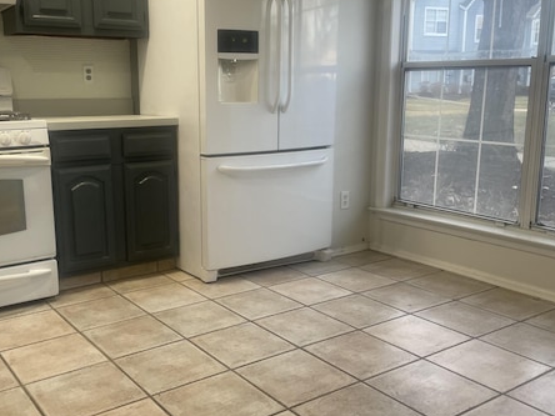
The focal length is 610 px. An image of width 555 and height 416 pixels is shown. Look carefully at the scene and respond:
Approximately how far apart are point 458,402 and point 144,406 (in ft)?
3.49

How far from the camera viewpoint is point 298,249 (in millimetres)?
3635

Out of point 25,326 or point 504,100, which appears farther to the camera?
point 504,100

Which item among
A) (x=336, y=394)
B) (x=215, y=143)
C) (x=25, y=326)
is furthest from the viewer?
(x=215, y=143)

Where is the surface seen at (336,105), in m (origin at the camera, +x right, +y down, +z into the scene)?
(0.36, -0.62, 3.77)

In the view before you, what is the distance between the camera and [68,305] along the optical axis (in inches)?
117

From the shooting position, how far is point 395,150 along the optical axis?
13.0 feet

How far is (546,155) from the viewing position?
3.19 m

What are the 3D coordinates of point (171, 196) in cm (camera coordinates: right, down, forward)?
(-60, -6, 344)

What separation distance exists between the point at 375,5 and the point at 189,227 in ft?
5.90

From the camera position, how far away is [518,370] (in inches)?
94.2

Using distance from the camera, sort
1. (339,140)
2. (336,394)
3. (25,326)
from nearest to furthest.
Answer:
(336,394) → (25,326) → (339,140)

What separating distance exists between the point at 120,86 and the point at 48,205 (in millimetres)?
1084

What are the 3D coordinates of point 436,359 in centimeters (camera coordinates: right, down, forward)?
(62, 60, 247)

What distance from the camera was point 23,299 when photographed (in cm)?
290

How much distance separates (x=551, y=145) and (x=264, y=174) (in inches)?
57.4

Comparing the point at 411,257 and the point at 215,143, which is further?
the point at 411,257

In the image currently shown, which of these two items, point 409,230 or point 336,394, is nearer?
point 336,394

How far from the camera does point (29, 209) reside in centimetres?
287

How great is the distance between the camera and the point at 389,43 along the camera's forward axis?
3844 millimetres

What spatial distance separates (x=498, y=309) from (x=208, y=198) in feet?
5.06

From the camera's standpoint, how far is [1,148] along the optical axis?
2751 mm

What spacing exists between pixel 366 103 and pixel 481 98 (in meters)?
0.73
